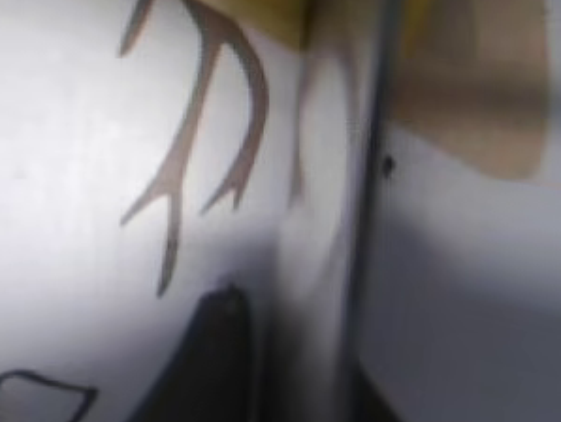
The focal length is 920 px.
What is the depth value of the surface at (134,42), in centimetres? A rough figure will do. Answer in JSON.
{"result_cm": 12}

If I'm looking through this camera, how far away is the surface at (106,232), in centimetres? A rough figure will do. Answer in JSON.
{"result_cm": 13}

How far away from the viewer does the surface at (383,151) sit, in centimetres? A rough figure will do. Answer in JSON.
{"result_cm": 13}

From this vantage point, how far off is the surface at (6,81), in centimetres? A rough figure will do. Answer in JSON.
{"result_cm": 12}

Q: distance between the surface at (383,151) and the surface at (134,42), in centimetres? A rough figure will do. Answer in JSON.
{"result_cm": 4}

